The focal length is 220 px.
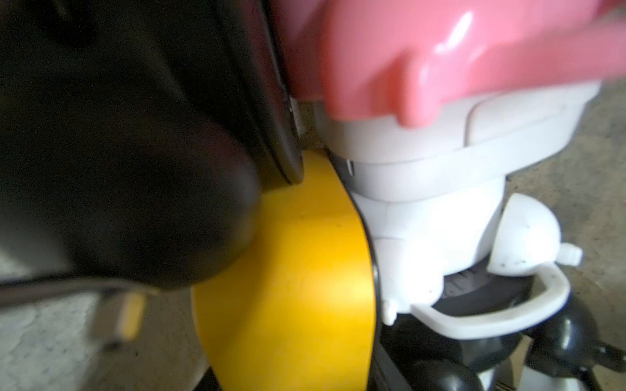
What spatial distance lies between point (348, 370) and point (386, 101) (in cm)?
6.7

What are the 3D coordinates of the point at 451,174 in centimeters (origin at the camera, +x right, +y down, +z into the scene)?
(4.3, -0.8, 6.4)

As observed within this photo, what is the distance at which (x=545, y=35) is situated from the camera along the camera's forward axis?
0.049m

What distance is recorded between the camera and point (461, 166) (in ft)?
0.202

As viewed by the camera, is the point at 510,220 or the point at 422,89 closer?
the point at 422,89

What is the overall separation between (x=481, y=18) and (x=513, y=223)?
0.075 m

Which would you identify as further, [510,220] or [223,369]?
[510,220]

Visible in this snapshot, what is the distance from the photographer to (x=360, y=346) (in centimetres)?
6.3

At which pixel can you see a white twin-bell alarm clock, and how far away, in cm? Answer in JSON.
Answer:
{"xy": [423, 236], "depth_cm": 8.4}

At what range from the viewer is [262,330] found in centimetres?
6.4

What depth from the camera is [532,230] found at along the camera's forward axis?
8.4 centimetres

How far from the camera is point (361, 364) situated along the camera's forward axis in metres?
0.062

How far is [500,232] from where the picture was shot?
3.43 inches

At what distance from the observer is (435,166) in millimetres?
62

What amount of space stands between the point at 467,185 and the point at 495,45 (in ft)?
0.112

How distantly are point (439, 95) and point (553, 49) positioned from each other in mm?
24

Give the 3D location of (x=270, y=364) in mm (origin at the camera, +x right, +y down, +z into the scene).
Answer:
(-10, 42, 62)
